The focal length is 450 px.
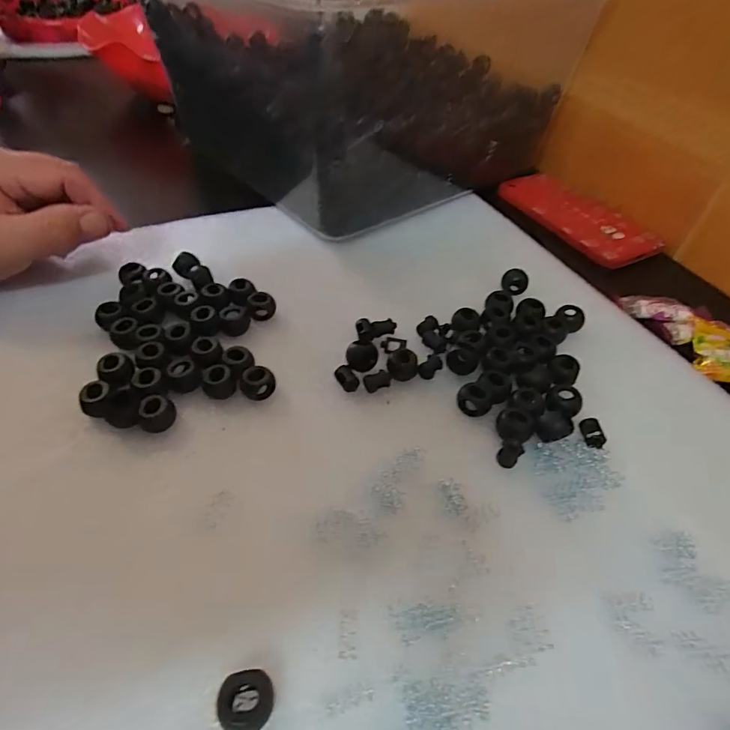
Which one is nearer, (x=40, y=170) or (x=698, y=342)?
(x=40, y=170)

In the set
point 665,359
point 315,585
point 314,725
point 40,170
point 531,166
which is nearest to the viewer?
point 314,725

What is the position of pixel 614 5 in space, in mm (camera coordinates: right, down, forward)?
(188, -271, 340)

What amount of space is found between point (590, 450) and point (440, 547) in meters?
0.09

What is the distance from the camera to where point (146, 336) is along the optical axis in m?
0.25

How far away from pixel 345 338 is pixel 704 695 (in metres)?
0.22

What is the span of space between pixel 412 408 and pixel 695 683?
0.15 metres

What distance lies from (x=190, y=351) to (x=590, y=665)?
222mm

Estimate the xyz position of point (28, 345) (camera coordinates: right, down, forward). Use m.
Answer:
(-0.186, -0.011, 0.250)

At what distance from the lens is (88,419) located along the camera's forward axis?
0.22m

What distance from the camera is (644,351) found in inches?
11.10

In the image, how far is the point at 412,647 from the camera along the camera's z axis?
0.16 metres

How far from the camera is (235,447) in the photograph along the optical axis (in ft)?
0.71

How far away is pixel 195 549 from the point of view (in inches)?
7.24

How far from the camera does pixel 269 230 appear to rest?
0.34 meters

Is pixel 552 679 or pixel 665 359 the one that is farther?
pixel 665 359

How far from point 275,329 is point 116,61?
423 mm

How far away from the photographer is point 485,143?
38.4cm

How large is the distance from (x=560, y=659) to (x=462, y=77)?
0.46 metres

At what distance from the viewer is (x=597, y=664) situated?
6.29 inches

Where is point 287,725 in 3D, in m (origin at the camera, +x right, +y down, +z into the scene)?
(-0.025, 0.116, 0.145)

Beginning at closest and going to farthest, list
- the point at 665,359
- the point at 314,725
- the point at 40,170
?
the point at 314,725, the point at 40,170, the point at 665,359
